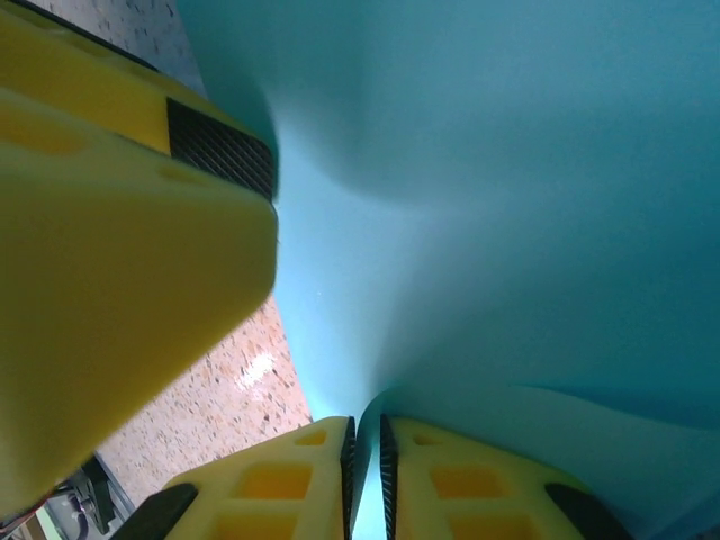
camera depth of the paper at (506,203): 6 centimeters.
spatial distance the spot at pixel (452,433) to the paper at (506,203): 4 centimeters.
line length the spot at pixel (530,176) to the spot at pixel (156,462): 23 centimeters.
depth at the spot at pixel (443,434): 8 centimeters.
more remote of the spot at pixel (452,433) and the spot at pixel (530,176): The spot at pixel (452,433).
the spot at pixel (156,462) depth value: 22 centimeters.
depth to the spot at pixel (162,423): 20 centimeters.
